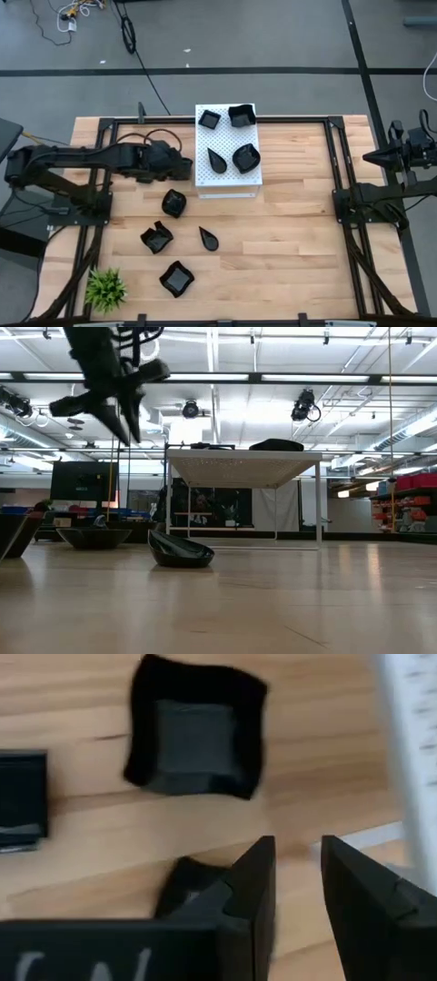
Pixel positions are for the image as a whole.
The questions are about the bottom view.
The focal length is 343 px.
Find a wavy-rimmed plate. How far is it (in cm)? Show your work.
Location: (196, 727)
Opposite edges: (130, 721), (262, 733)
Size in pixels = √((262 − 130)² + (733 − 721)²) = 133 px
True size ≈ 9.6 cm
Depth = focal length × true size ÷ size in pixels = 343 × 9.6 ÷ 133 = 24.8 cm
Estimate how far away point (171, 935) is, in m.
0.034
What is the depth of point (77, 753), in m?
0.230
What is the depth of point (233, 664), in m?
0.265
